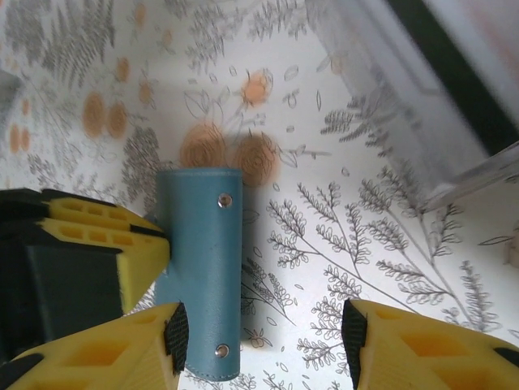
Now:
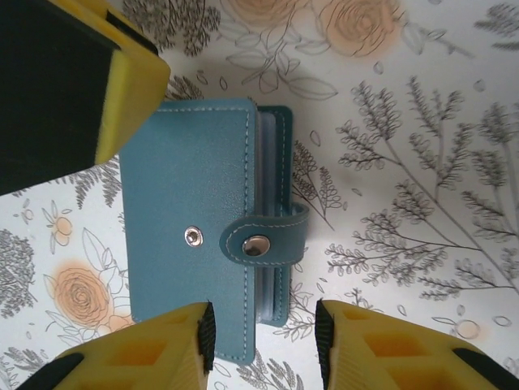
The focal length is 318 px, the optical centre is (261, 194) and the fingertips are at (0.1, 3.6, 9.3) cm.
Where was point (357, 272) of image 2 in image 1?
[328, 364]
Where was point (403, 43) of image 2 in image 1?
[284, 164]
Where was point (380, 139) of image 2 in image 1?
[297, 238]
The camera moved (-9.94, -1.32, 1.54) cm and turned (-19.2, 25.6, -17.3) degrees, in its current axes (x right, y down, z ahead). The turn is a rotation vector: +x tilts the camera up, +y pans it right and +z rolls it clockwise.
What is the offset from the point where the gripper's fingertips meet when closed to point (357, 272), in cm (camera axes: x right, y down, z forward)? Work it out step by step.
Same point in image 1: (328, 364)
Lens distortion: small
With the camera's turn undone = (328, 364) rotated by (19.2, -25.6, 17.3) degrees = (150, 238)
Shift in x = 150 - 357 = -207 px
Pixels from centre = 150 - 261 = -111 px
Depth = (focal length * move right - pixels from centre * move ahead) / shift = (318 * (-9.94) - (-111) * 1.54) / (-207) = (-3160.92 - (-170.94)) / (-207) = -2989.98 / (-207) = 14.4 cm
Right of the camera = (x - centre x) * depth / focal length = (357 - 261) * 14.4 / 318 = 4.3 cm
Down from the camera = (y - centre y) * depth / focal length = (272 - 194) * 14.4 / 318 = 3.5 cm
Offset = (right, down, depth) - fingertips = (4.3, 3.5, 14.4) - (0.1, 3.6, 9.3) = (4.2, -0.1, 5.1) cm
Between the fingers? no
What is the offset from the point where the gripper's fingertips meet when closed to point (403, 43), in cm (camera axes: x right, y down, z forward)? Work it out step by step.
Same point in image 1: (284, 164)
Lens distortion: small
With the camera's turn undone = (284, 164) rotated by (19.2, -25.6, 17.3) degrees = (160, 28)
Shift in x = 160 - 403 = -243 px
Pixels from centre = 160 - 261 = -101 px
Depth = (focal length * move right - pixels from centre * move ahead) / shift = (318 * (-9.94) - (-101) * 1.54) / (-243) = (-3160.92 - (-155.54)) / (-243) = -3005.38 / (-243) = 12.4 cm
Right of the camera = (x - centre x) * depth / focal length = (403 - 261) * 12.4 / 318 = 5.5 cm
Down from the camera = (y - centre y) * depth / focal length = (43 - 194) * 12.4 / 318 = -5.9 cm
Offset = (right, down, depth) - fingertips = (5.5, -5.9, 12.4) - (0.1, 3.6, 9.3) = (5.4, -9.5, 3.1) cm
Between the fingers? no
